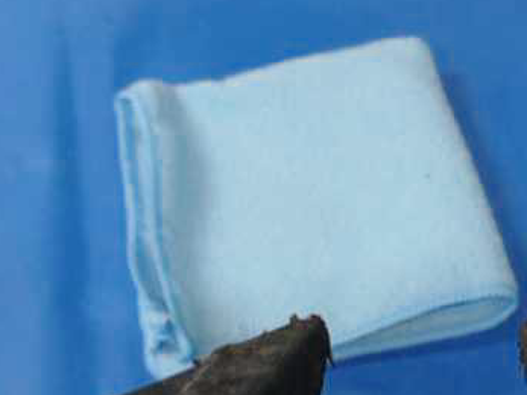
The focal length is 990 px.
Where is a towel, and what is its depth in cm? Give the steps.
Position in the image: (299, 186)
Opposite edges: (127, 238), (478, 179)
Apparent size = √((478 − 127)² + (238 − 179)²) = 356 px
Physical size ≈ 14.4 cm
Distance = focal length × physical size ÷ apparent size = 990 × 14.4 ÷ 356 = 40.0 cm
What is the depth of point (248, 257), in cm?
38.9
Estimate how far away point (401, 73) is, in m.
0.442
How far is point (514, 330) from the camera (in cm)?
37.6
